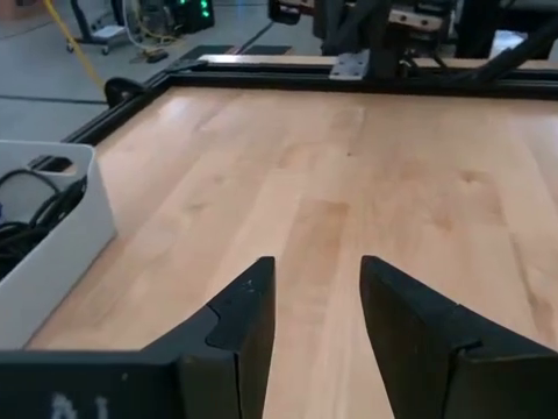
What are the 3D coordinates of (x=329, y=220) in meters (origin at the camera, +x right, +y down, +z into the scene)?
(0.047, 0.010, 0.353)

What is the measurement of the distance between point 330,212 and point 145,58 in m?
4.058

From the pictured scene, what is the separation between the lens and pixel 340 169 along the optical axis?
0.421 metres

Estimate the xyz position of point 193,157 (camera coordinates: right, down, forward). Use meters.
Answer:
(-0.105, -0.063, 0.464)

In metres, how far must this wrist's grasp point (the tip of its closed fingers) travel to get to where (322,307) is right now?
0.175

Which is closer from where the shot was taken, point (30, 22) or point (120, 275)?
point (120, 275)

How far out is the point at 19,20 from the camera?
5.281 m

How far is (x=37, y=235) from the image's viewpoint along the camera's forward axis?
27.3 centimetres

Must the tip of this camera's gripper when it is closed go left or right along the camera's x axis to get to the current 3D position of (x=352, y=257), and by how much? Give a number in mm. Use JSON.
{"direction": "right", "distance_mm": 51}

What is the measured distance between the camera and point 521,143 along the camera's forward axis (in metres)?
0.435

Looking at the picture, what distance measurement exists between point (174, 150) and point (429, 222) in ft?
1.043

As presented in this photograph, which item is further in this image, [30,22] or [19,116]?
[30,22]

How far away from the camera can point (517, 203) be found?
13.85 inches

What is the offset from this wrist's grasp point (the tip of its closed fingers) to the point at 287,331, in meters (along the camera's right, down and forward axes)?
(-0.005, 0.065, 0.153)

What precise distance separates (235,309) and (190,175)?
1.233 ft

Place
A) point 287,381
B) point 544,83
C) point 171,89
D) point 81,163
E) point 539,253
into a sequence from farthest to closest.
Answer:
1. point 171,89
2. point 544,83
3. point 81,163
4. point 539,253
5. point 287,381

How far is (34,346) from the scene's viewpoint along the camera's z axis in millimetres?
267

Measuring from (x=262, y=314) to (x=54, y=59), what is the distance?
4908mm

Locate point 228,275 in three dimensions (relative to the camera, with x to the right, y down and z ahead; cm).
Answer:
(-4.1, 5.4, 30.9)

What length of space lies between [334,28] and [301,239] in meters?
0.194

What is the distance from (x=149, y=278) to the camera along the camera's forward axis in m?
0.311

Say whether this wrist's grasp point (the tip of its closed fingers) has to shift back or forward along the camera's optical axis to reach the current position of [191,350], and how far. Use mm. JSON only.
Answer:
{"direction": "back", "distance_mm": 51}

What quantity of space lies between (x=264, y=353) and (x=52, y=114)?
337.5cm

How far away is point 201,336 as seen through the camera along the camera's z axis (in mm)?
63

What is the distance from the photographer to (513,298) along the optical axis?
269 millimetres

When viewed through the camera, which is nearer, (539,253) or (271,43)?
(539,253)

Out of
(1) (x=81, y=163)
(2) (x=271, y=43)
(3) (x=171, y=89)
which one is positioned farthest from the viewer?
(2) (x=271, y=43)
